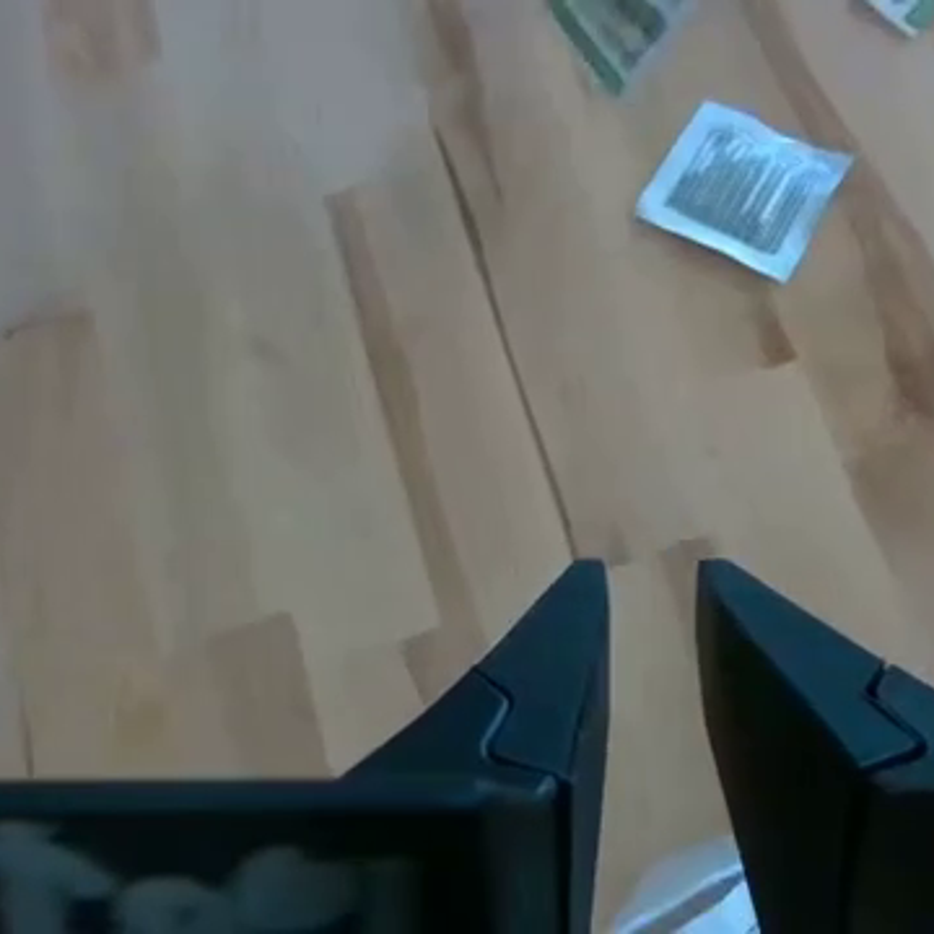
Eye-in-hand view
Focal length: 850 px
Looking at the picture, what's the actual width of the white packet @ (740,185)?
55 mm.
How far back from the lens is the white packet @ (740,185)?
284 mm.
